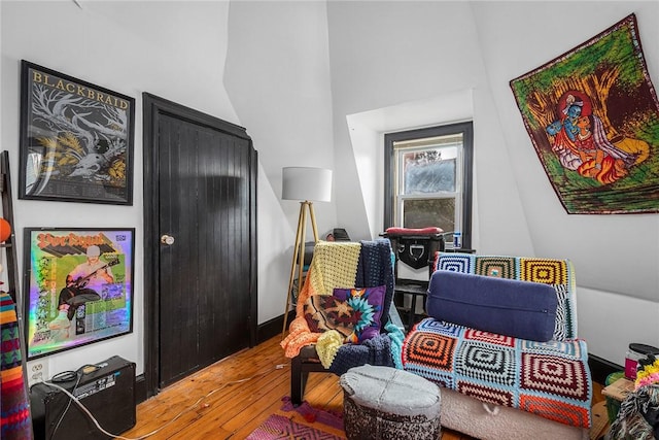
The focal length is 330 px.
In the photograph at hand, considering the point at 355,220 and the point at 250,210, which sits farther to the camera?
the point at 355,220

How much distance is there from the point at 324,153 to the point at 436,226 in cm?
146

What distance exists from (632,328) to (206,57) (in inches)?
135

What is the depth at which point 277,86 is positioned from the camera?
9.25 ft

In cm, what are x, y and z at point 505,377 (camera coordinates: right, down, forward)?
(85, 76, 162)

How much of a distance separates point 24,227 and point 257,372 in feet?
5.56

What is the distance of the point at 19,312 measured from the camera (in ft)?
4.56

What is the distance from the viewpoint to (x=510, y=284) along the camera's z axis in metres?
2.08

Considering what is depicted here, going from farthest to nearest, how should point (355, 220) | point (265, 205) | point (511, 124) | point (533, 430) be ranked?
point (355, 220), point (265, 205), point (511, 124), point (533, 430)

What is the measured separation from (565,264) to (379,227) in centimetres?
210

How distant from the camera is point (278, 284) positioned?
3.25 meters

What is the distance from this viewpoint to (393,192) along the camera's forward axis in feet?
13.0

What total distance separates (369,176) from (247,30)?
1.99 metres

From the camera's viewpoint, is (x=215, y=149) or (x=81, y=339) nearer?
(x=81, y=339)

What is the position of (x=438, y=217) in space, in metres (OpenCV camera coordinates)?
(1.20, -0.02, 3.68)

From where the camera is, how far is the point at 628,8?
1.52 m

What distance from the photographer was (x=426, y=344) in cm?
189

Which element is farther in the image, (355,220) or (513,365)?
(355,220)

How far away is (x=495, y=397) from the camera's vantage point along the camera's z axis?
1.61m

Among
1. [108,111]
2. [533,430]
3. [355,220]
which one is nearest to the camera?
[533,430]

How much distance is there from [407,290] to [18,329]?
2626 mm

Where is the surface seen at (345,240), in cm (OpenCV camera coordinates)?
(18, 23, 371)

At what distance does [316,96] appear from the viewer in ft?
10.6
